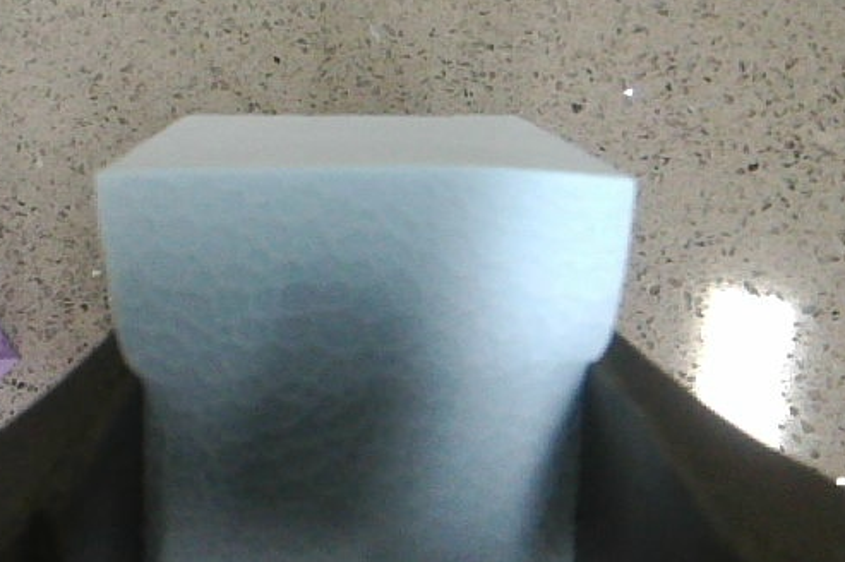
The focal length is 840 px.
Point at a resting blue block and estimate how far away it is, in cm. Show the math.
Pixel: (367, 304)
Edge pixels: (132, 368), (585, 368)
Size in the image = 585 - 132 = 453 px
Real size ~ 5.2 cm
Depth = focal length * real size / size in the image = 840 * 5.2 / 453 = 9.6 cm
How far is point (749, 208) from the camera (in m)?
0.23
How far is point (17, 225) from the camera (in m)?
0.27
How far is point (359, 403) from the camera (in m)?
0.10
